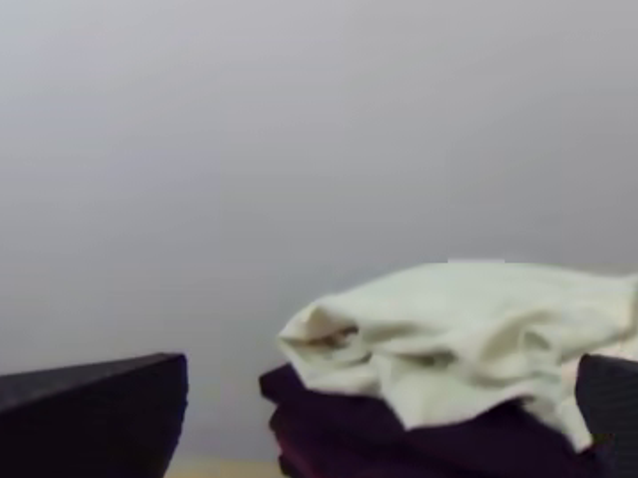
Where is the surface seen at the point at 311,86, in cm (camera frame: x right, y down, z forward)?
(-0.8, -14.9, 58.6)

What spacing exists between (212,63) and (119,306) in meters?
0.274

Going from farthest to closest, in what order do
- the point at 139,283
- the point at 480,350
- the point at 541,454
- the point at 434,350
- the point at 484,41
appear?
the point at 139,283 > the point at 484,41 > the point at 434,350 > the point at 480,350 > the point at 541,454

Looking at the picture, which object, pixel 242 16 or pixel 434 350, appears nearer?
pixel 434 350

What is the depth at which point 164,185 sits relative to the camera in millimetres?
616

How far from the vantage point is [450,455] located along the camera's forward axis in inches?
11.66

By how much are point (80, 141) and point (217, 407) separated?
32.0 cm

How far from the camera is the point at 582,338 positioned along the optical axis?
26.8 cm

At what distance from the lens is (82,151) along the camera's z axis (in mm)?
624

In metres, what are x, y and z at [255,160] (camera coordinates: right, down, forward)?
(-0.064, -0.077, 0.601)

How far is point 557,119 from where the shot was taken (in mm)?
561

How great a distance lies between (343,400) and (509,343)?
127 millimetres

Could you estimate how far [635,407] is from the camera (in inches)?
3.11

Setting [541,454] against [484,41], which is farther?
[484,41]

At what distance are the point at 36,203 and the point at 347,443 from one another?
1.512 ft

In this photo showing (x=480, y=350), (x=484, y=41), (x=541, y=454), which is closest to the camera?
(x=541, y=454)

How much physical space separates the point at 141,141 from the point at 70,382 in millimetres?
575

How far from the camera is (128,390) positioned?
8.4 cm

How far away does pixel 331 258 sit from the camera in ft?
1.979

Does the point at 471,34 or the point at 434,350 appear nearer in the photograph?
the point at 434,350

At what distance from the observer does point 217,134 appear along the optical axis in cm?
60.3

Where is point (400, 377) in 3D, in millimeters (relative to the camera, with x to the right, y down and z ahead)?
(46, 79, 340)

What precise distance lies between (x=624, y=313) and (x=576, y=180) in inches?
12.79
